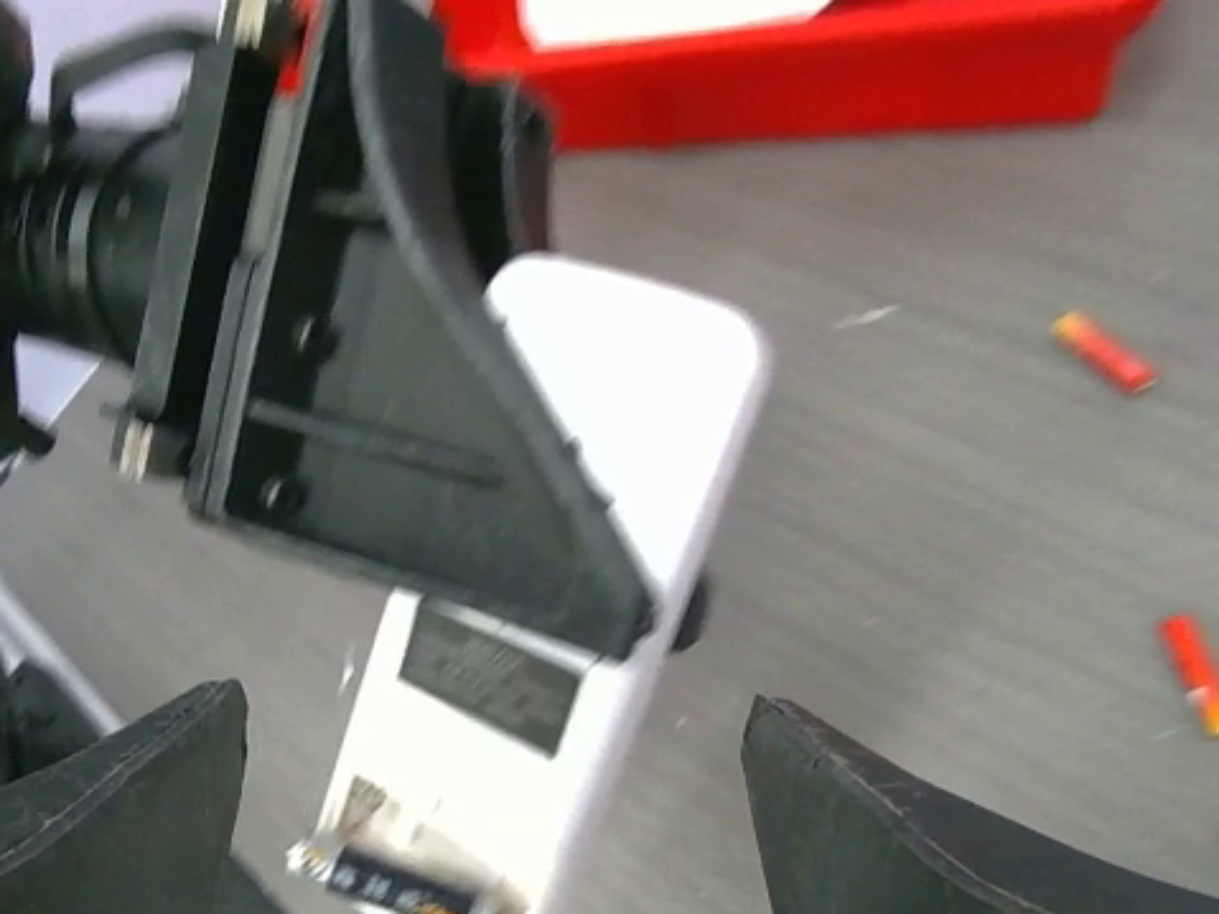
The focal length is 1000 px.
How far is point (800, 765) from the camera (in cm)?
12.3
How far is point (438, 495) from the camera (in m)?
0.172
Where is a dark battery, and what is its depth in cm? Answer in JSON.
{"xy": [459, 912], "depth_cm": 18.5}
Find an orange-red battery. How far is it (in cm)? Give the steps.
Position in the image: (1080, 334)
Edges: (1062, 318), (1149, 389)
Apparent size = sqrt((1149 - 1062)^2 + (389 - 318)^2) = 112 px
Actual size: about 4.4 cm
Distance from the camera = focal length * actual size / apparent size = 1000 * 4.4 / 112 = 39.3 cm
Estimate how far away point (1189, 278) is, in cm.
39.3
